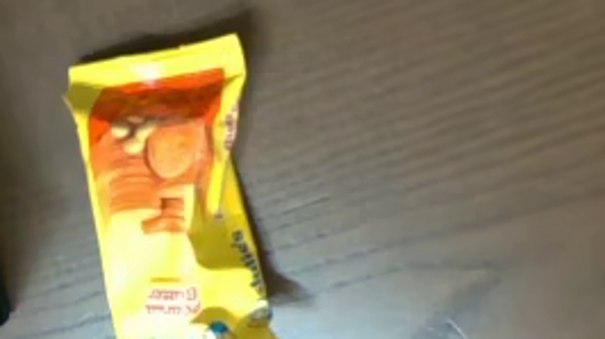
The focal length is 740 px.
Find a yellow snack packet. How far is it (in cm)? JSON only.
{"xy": [153, 101], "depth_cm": 24.7}
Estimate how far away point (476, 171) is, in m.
0.272
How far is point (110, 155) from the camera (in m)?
0.242
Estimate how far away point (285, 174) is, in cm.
27.1
